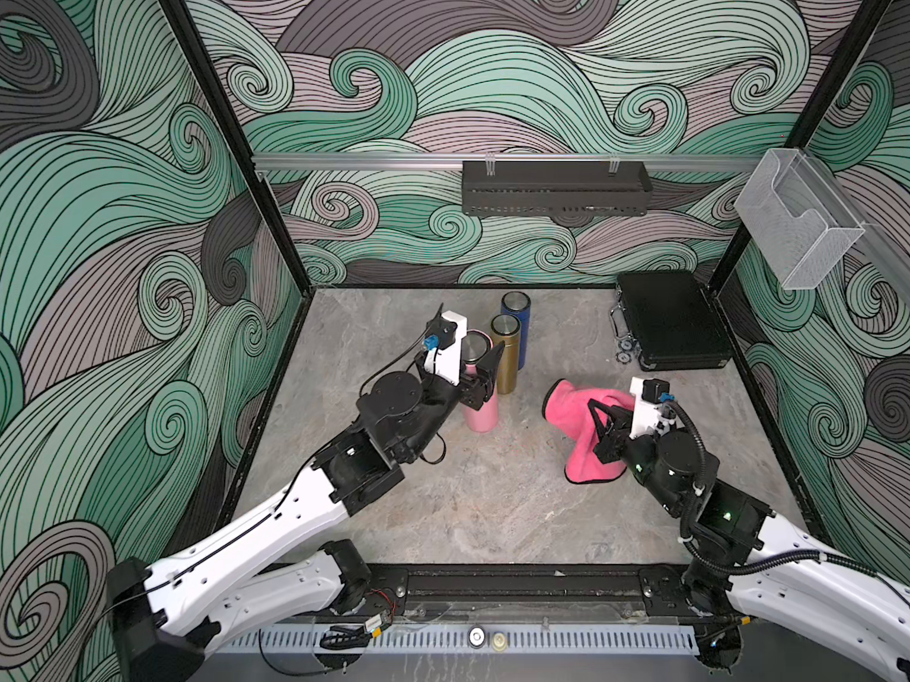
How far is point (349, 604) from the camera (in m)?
0.654
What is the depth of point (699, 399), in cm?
99.9
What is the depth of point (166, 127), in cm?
75.1
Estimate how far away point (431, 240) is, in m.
1.175
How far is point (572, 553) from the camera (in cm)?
79.3
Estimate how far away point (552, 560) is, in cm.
78.7
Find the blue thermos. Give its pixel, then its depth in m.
(517, 303), 0.902 m
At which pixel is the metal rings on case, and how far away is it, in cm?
(629, 349), 109.2 cm
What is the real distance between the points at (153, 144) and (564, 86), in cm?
74.7
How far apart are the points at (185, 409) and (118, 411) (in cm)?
14.8
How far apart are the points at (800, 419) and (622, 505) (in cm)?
45.6
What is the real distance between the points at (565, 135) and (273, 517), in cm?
88.0
